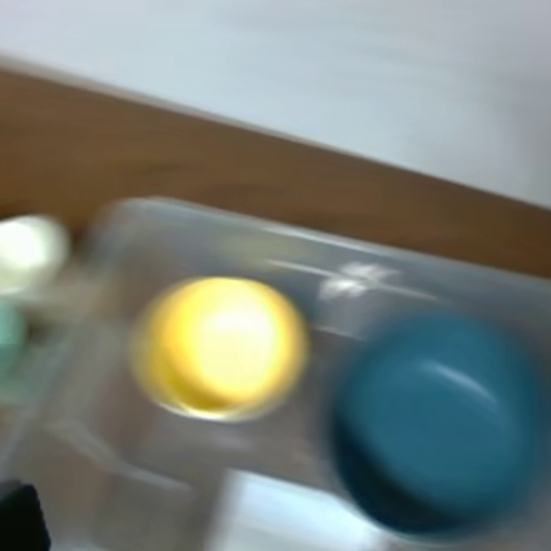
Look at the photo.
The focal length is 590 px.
Say the depth of the container at 217,540.
A: 72 cm
B: 32 cm
C: 48 cm
D: 21 cm

C

Quick check: width of the blue bowl at 442,411?
A: 8 cm
B: 15 cm

B

If I'm looking through this camera, how far away is the blue bowl at 442,411?
A: 96 cm
B: 46 cm

B

